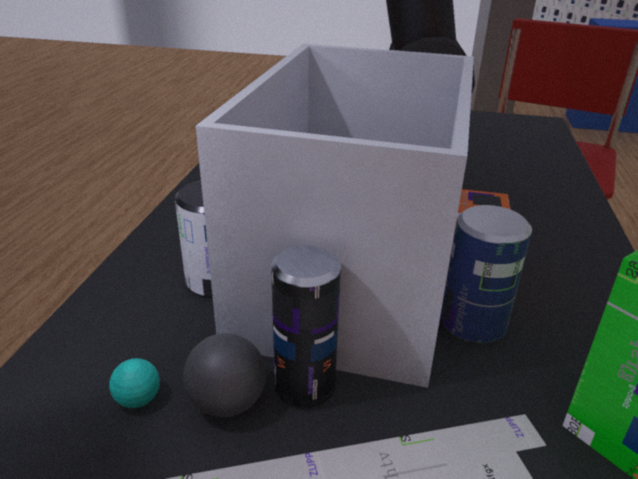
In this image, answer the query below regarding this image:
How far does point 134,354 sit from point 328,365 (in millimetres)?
195

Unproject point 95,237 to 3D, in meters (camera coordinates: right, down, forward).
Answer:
(-0.905, -0.008, 2.247)

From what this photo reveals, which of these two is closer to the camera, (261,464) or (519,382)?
(261,464)

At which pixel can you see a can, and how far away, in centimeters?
(484,272), 49.7 centimeters

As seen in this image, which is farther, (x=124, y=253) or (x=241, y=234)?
(x=124, y=253)

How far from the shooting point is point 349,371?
506 mm

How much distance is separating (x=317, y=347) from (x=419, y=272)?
9.8cm

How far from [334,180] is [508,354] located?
258mm

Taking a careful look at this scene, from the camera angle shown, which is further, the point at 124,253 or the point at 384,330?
the point at 124,253

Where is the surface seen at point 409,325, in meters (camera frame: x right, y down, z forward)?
(0.075, 0.071, 0.463)

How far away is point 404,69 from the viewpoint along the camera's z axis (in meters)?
0.644

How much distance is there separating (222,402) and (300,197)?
0.168m

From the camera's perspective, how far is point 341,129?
0.700 m

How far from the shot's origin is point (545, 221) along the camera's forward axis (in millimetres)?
757

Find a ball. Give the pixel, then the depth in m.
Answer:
(134,383), 0.445 m

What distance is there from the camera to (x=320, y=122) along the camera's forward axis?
2.302 feet

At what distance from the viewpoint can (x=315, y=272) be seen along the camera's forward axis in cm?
40.7

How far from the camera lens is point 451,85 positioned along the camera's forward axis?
640mm

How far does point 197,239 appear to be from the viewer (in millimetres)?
557
